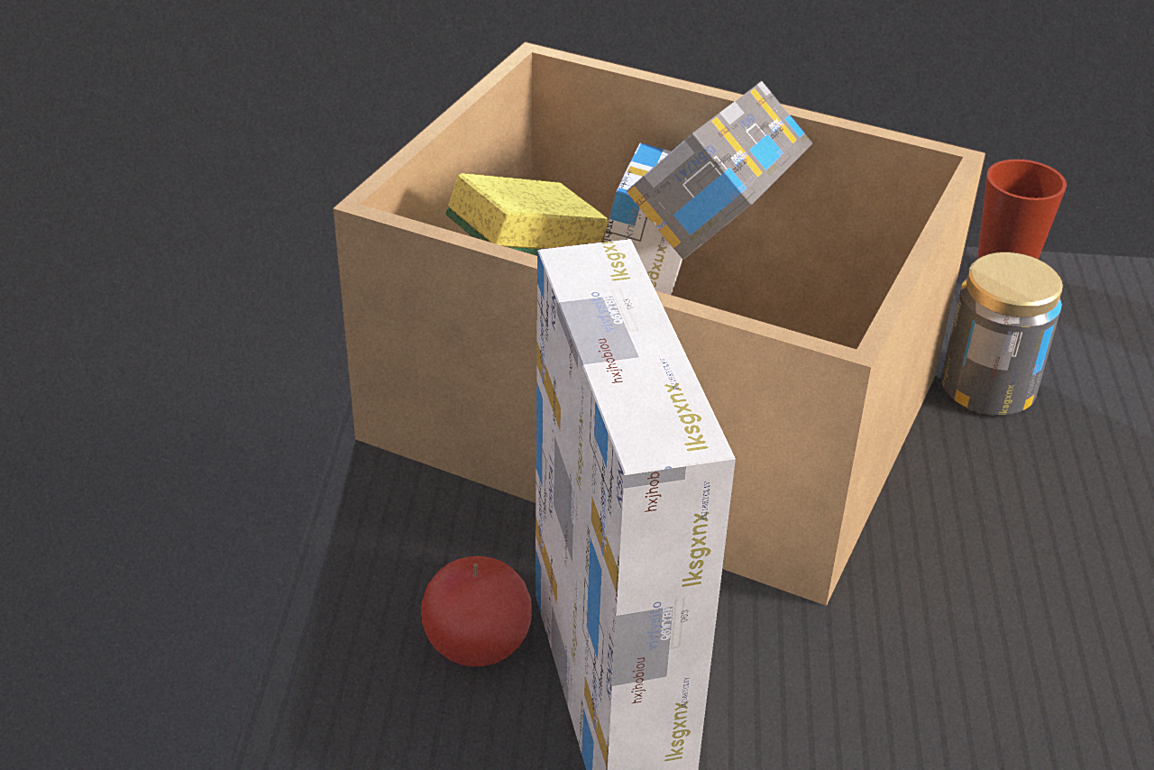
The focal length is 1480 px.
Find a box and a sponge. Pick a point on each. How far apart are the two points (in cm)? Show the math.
Box: pixel (719, 169), depth ~ 102.6 cm
Sponge: pixel (524, 213), depth ~ 107.7 cm
Difference across the image ~ 13.9 cm
Depth difference = 107.7 - 102.6 = 5.1 cm
Straight-line distance = sqrt(difference across the image**2 + depth difference**2) = sqrt(13.9**2 + 5.1**2) = 14.8 cm
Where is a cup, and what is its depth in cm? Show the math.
Location: (1018, 214)
Edge pixels: (984, 207), (1054, 215)
Size in the image = sqrt((1054 - 984)**2 + (215 - 207)**2) = 70 px
Actual size ~ 6.1 cm
Depth = focal length * actual size / size in the image = 1480 * 6.1 / 70 = 129.0 cm
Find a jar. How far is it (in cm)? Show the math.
Location: (1002, 334)
Edge pixels: (982, 412), (1022, 254)
Size in the image = sqrt((1022 - 982)**2 + (412 - 254)**2) = 163 px
Actual size ~ 13.4 cm
Depth = focal length * actual size / size in the image = 1480 * 13.4 / 163 = 121.7 cm
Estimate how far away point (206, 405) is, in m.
2.203
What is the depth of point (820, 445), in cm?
98.9
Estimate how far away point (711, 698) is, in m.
1.004
